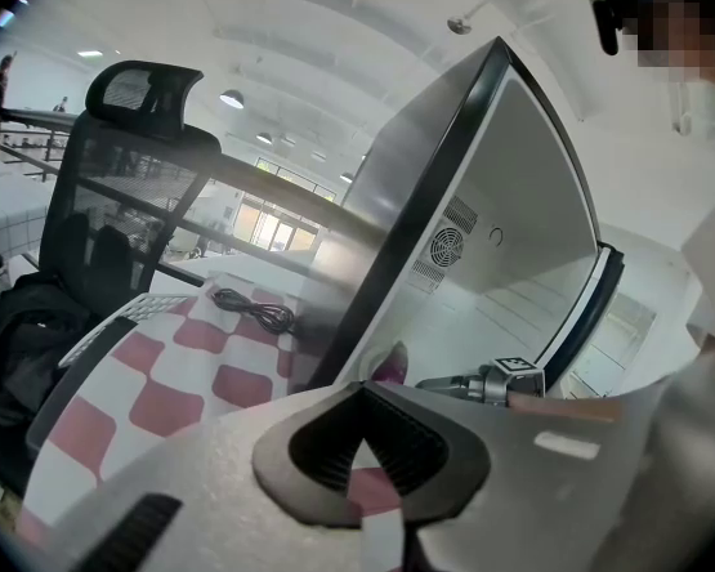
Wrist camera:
Between the spot at pixel 446,231 and the spot at pixel 343,360, what's the distance in cm? 34.2 centimetres
Work out how far the spot at pixel 245,342 is from the spot at pixel 369,132. Answer in cm. 417.1 centimetres
What's the depth to the spot at pixel 369,132 in cm? 315.4 centimetres
